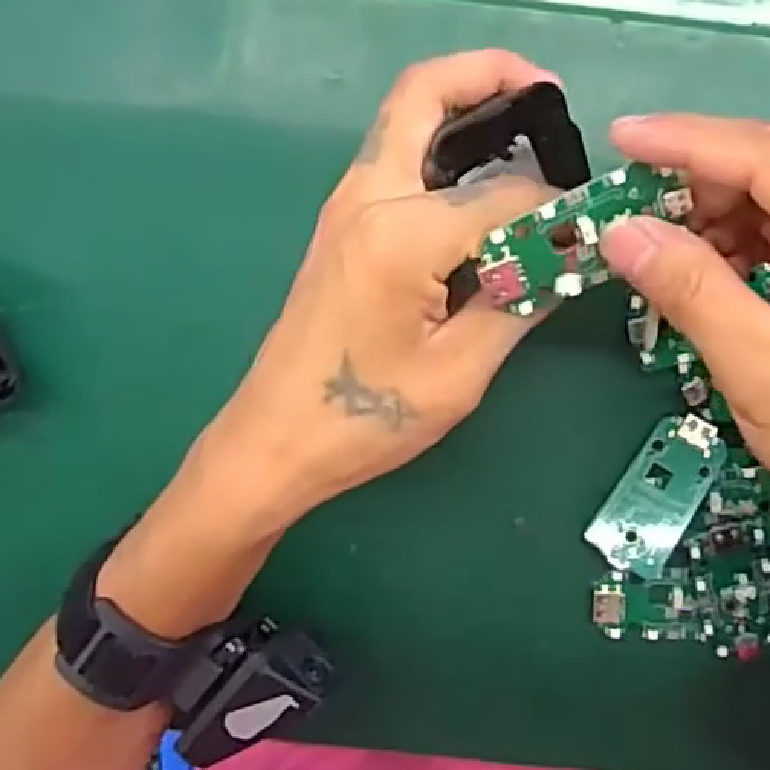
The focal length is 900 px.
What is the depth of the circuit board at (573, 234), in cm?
26.2
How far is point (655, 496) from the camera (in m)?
0.34
